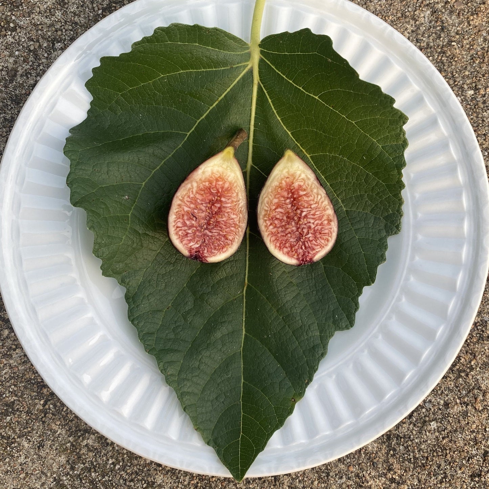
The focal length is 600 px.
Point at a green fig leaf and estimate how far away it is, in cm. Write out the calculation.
Pixel: (246, 294)
Edge pixels: (222, 30), (242, 475)
Apparent span = sqrt((242 - 222)^2 + (475 - 30)^2) = 445 px
True span ≈ 20.1 cm
Distance from the camera = focal length * true span / apparent span = 600 * 20.1 / 445 = 27.1 cm
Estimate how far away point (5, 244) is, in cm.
27.9
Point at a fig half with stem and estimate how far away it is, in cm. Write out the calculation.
Pixel: (211, 207)
Edge pixels: (195, 259), (240, 129)
Apparent span = sqrt((240 - 195)^2 + (259 - 129)^2) = 138 px
True span ≈ 6.1 cm
Distance from the camera = focal length * true span / apparent span = 600 * 6.1 / 138 = 26.5 cm
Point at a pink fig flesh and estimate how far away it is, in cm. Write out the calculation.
Pixel: (296, 213)
Edge pixels: (285, 151), (305, 264)
Apparent span = sqrt((305 - 285)^2 + (264 - 151)^2) = 115 px
True span ≈ 5.1 cm
Distance from the camera = focal length * true span / apparent span = 600 * 5.1 / 115 = 26.6 cm
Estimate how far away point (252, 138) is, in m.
0.273
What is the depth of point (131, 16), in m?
0.281
